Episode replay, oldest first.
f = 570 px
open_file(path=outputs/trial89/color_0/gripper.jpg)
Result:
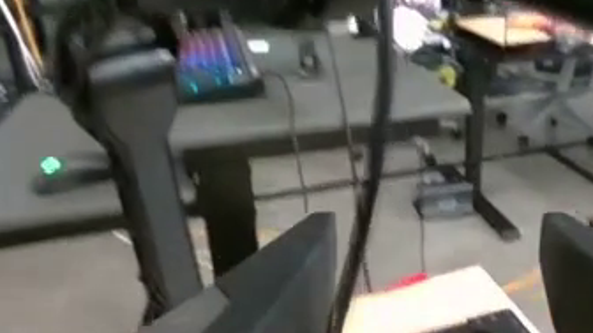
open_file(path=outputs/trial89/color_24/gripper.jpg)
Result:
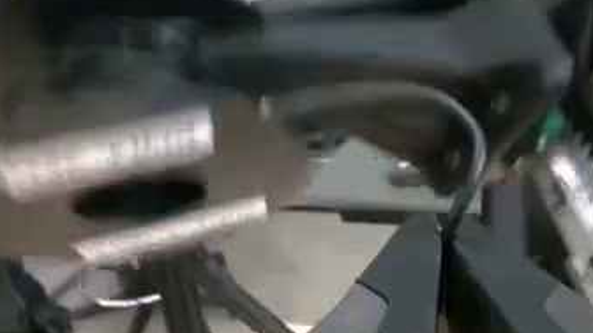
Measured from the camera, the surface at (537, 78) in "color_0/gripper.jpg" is 3.2 m away.
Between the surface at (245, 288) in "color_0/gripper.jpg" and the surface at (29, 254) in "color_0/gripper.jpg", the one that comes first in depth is the surface at (245, 288) in "color_0/gripper.jpg".
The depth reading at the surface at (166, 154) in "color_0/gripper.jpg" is 0.5 m.
